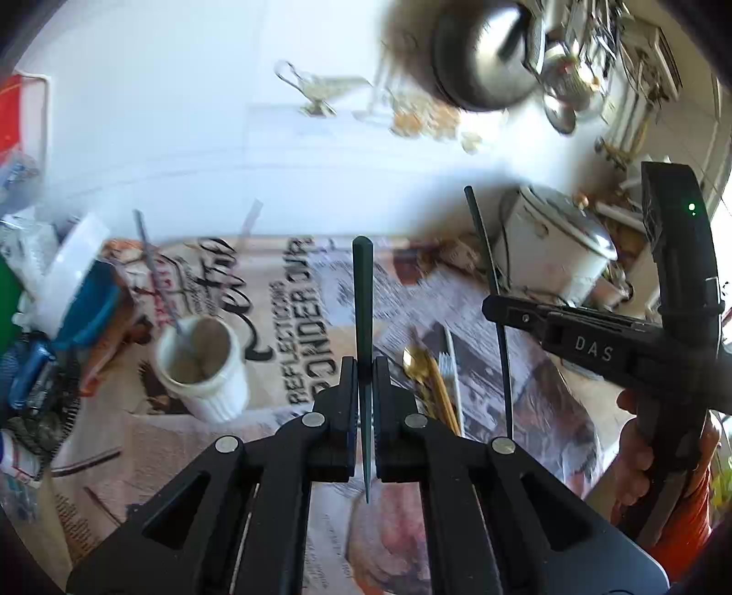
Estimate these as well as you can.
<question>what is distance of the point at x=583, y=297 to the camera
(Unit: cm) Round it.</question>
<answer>Estimated at 47cm.</answer>
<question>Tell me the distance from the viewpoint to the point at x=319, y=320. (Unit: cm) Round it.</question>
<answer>40cm.</answer>
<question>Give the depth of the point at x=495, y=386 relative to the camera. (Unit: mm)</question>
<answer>Approximately 379mm.</answer>
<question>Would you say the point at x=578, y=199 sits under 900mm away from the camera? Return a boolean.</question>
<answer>true</answer>
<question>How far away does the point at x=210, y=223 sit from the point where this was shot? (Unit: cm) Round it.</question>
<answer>About 39cm.</answer>
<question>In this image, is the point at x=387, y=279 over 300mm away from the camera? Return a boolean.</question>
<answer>true</answer>
